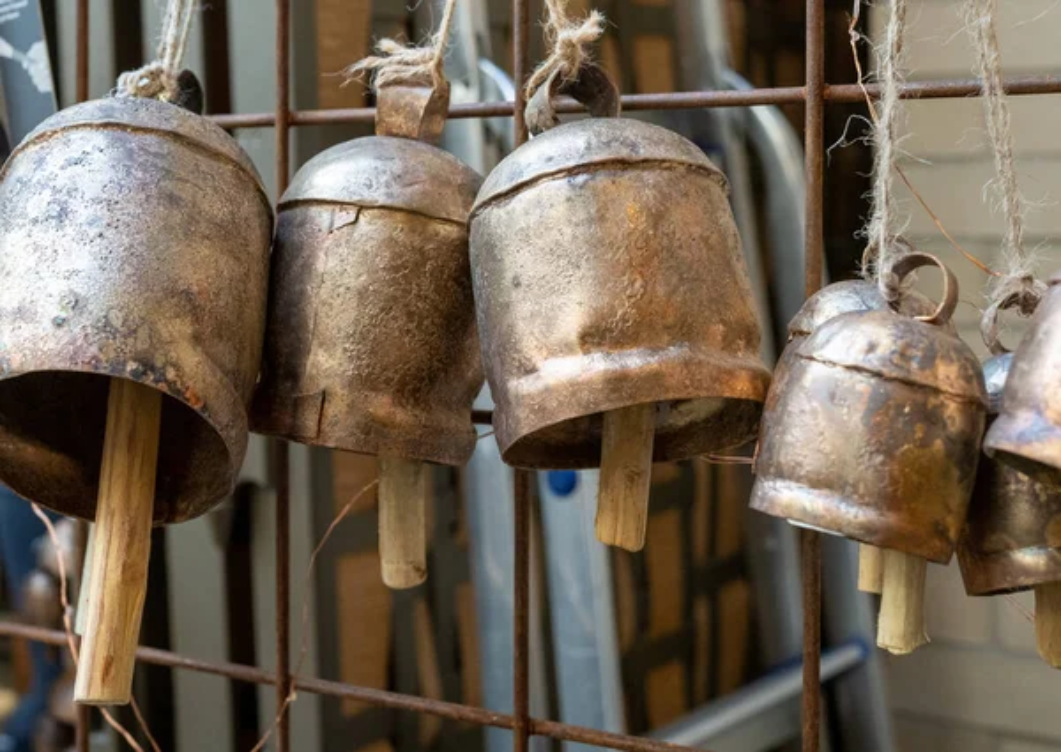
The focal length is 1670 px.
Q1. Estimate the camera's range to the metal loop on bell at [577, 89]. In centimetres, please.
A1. 65.2

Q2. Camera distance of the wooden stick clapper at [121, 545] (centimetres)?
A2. 61.0

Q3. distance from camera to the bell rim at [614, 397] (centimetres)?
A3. 57.3

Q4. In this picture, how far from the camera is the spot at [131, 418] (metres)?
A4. 0.623

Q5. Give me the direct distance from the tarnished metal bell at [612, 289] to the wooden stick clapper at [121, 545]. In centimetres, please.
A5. 20.3

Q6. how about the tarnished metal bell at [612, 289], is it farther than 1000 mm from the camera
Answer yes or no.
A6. No

